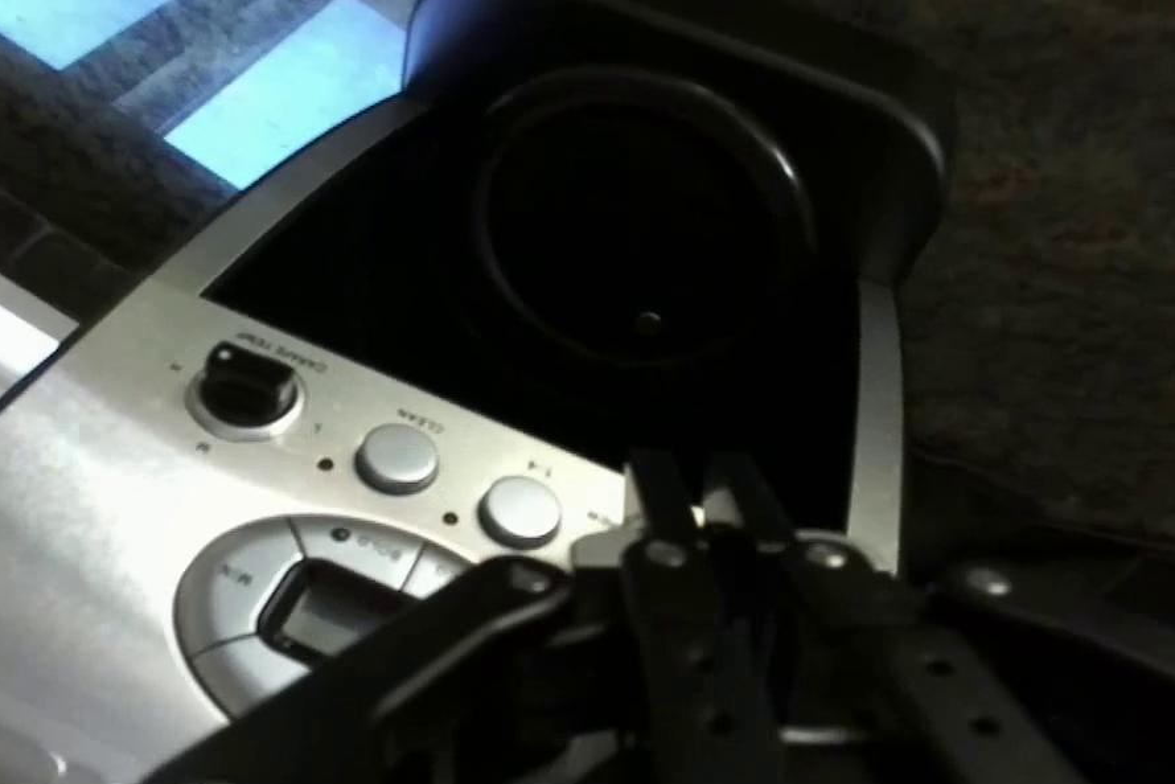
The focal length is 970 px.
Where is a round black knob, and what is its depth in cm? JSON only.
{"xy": [246, 390], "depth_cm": 17.1}
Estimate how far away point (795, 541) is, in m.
0.13
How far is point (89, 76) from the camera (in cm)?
47.6
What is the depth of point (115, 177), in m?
0.52
